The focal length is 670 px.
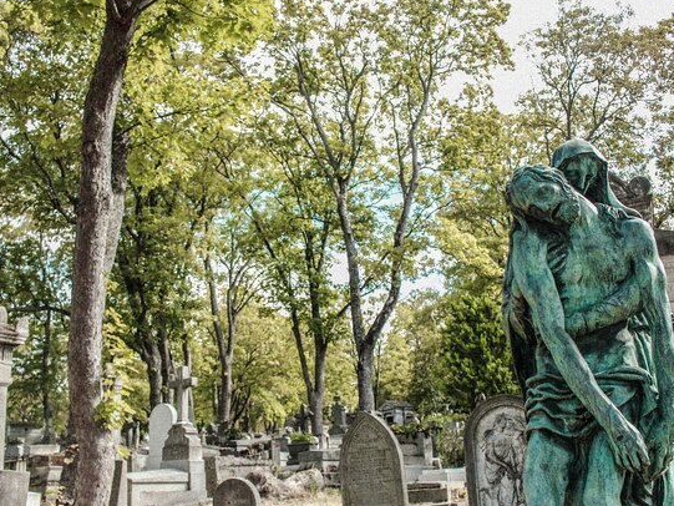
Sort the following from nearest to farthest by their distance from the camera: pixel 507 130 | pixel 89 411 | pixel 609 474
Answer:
1. pixel 609 474
2. pixel 89 411
3. pixel 507 130

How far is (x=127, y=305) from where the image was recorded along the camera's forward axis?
865 inches

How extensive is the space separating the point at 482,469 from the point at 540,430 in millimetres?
6432

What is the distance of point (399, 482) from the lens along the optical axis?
8197 mm

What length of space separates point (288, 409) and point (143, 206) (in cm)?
2601

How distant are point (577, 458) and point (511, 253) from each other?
3.35 feet

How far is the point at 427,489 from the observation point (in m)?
12.9

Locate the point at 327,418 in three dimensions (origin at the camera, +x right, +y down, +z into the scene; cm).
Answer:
(-79, 1300, 5225)

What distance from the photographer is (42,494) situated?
1375 centimetres

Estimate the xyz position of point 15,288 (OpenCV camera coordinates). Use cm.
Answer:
(-1035, 114, 2126)

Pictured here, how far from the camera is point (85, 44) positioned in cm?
1212

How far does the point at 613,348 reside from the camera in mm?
3045

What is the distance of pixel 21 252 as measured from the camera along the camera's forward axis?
22824mm

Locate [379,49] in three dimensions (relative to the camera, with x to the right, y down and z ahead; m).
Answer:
(1.28, -6.17, 20.24)

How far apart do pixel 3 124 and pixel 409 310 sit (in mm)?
31815

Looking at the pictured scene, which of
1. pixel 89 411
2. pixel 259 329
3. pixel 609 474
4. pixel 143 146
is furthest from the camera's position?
pixel 259 329

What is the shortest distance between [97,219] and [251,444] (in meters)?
19.6

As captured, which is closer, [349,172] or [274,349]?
[349,172]

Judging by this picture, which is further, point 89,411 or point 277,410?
point 277,410

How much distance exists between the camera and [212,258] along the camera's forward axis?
2884 cm

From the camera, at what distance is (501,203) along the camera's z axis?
28113mm

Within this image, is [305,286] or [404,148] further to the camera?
[305,286]

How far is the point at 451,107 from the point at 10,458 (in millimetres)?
15743
